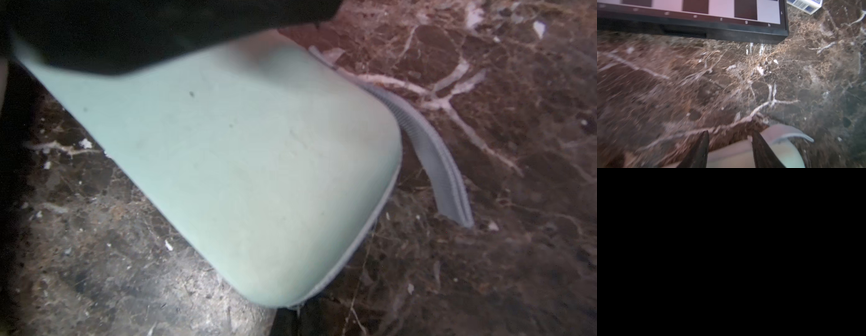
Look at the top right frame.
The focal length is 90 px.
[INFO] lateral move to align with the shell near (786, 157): Right by 0.066 m
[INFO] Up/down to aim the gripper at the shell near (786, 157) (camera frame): Down
